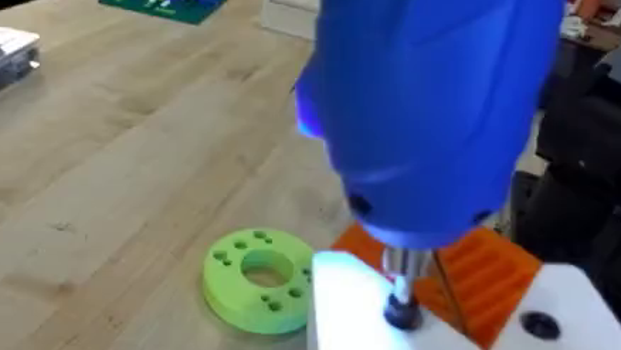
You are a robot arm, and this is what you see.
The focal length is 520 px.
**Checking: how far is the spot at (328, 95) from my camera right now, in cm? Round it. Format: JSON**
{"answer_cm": 10}

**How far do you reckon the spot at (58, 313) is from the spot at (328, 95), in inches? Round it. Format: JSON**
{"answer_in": 12}

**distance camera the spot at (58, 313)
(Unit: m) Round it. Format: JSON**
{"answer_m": 0.32}

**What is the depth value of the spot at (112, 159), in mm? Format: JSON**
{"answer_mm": 469}

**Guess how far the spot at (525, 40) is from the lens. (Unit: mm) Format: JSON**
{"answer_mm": 87}

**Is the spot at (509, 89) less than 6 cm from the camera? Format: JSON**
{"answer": false}

